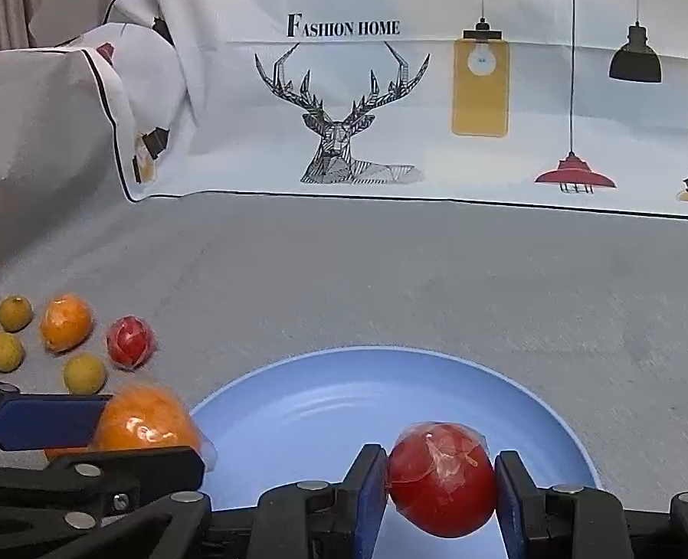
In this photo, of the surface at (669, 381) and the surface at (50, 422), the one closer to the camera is the surface at (50, 422).
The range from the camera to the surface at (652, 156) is fifty-five centimetres.
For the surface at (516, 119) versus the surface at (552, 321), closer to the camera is the surface at (552, 321).
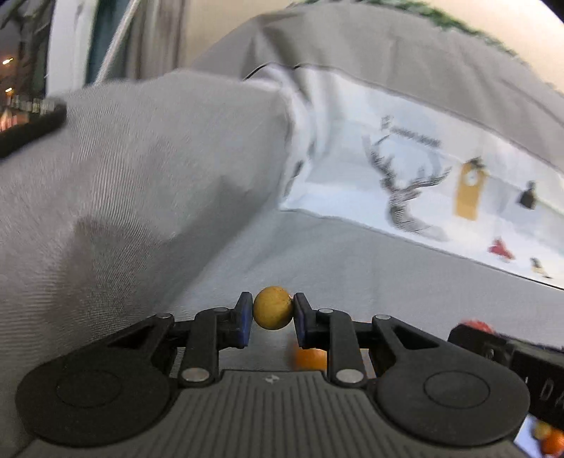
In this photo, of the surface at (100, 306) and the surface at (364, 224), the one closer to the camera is the surface at (100, 306).
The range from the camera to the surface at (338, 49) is forty centimetres.
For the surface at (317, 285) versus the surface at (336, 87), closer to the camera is the surface at (317, 285).
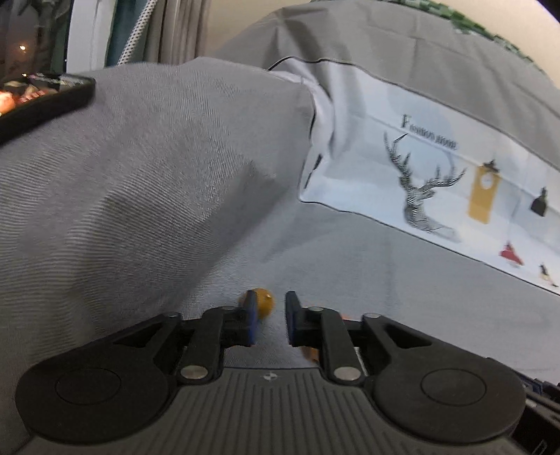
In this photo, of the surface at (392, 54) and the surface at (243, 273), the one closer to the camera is the surface at (243, 273).
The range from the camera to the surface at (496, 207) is forty centimetres.
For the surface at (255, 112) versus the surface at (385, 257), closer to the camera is the surface at (255, 112).
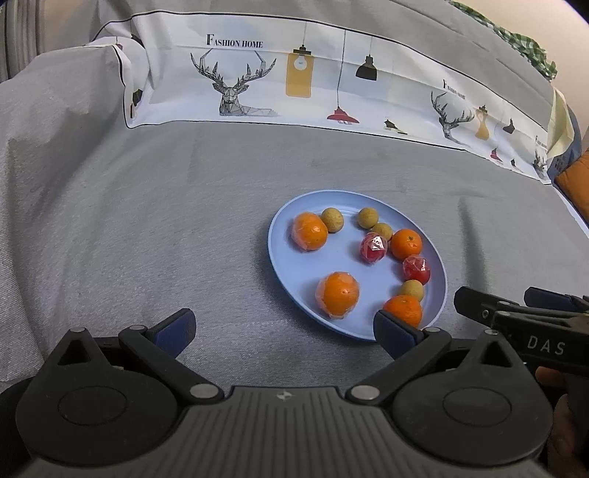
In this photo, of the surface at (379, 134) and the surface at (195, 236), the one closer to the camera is the surface at (195, 236).
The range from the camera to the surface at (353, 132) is fifty-four centimetres.
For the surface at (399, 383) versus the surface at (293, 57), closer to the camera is the surface at (399, 383).
